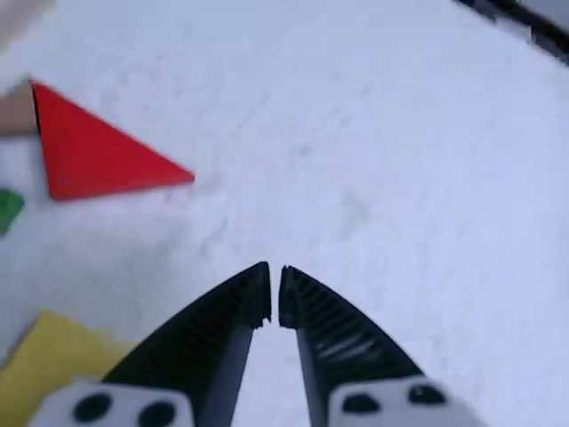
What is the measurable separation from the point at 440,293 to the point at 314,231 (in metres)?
0.09

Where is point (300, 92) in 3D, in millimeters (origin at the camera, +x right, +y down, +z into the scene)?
(5, -87, 290)

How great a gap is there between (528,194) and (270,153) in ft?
0.70

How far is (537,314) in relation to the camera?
268 mm

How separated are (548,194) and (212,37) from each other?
290mm

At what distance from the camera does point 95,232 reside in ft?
0.66

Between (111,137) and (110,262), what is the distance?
70 millimetres

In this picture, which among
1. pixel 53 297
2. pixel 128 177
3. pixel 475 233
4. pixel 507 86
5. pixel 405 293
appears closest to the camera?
pixel 53 297

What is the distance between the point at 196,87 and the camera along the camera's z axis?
10.32 inches

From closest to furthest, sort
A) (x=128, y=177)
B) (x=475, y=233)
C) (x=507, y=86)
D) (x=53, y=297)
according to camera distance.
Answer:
(x=53, y=297) → (x=128, y=177) → (x=475, y=233) → (x=507, y=86)

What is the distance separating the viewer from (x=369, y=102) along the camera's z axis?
0.31 m

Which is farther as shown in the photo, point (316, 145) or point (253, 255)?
point (316, 145)

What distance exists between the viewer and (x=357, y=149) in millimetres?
282

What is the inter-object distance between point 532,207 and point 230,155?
0.24 metres

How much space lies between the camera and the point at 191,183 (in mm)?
230

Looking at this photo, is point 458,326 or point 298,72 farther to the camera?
point 298,72

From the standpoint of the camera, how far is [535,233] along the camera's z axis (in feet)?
0.99

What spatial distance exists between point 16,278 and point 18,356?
0.04 metres

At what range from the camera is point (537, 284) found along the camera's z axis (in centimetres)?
28.1

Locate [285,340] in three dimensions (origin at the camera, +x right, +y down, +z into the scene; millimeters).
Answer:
(-3, 65, 205)

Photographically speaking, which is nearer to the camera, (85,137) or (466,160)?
(85,137)

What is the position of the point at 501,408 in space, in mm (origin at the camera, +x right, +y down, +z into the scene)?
(119, 111, 228)

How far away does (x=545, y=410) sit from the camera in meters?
0.24
